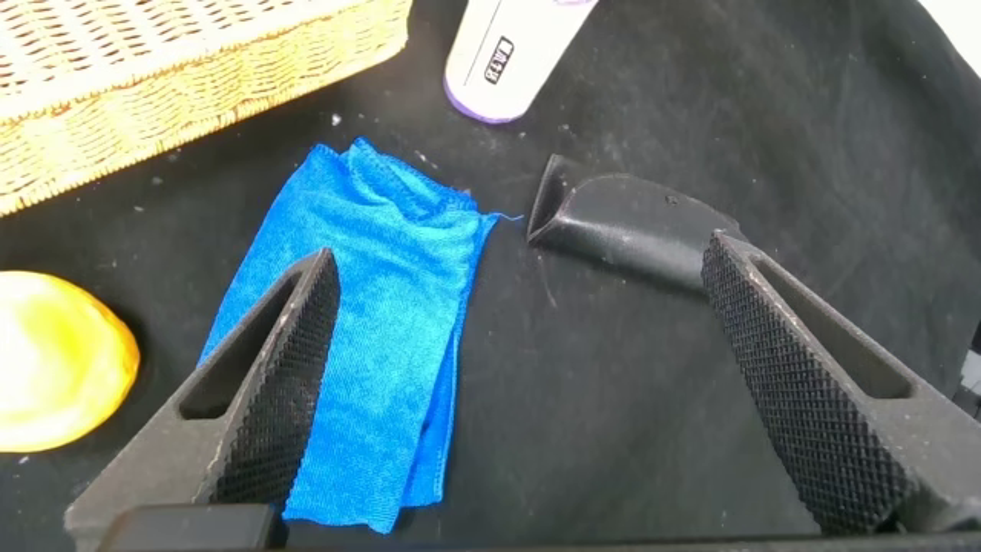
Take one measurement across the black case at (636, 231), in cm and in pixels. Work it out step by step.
Real size ≈ 6.3 cm
Edges: (625, 271), (651, 183)
Size in pixels = √((651 - 625)² + (271 - 183)²) = 92 px
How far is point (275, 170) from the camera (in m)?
0.28
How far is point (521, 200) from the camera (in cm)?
32.8
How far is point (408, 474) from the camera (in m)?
0.23
